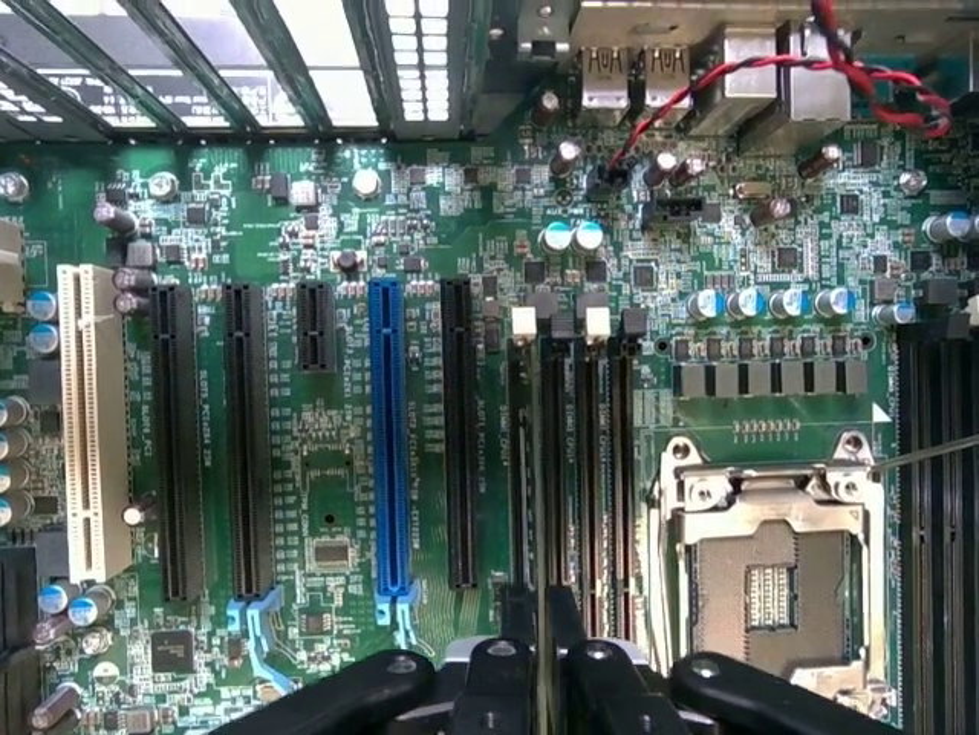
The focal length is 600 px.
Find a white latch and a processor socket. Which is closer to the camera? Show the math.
White latch: pixel (525, 323), depth ≈ 16.3 cm
Processor socket: pixel (771, 582), depth ≈ 18.6 cm
Compare the depths: 16.3 < 18.6
Answer: white latch
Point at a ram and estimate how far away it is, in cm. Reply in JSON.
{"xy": [537, 489], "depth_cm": 18.0}
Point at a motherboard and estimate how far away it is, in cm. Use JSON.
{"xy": [338, 521], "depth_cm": 18.0}
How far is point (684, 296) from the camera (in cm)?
18.5
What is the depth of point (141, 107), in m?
0.155
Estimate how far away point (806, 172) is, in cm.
18.3
